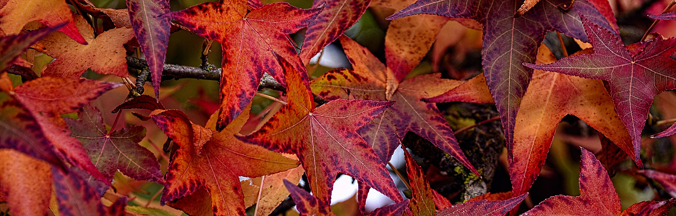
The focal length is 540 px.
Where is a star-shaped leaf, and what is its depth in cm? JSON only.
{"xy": [548, 116], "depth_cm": 37.2}
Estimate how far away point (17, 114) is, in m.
0.240
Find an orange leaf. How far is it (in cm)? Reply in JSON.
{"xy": [89, 54], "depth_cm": 33.7}
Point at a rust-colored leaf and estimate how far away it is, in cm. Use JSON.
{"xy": [401, 110], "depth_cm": 39.9}
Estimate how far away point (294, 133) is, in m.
0.331
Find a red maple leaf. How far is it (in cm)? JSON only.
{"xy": [326, 138], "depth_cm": 33.3}
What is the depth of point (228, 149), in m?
0.342
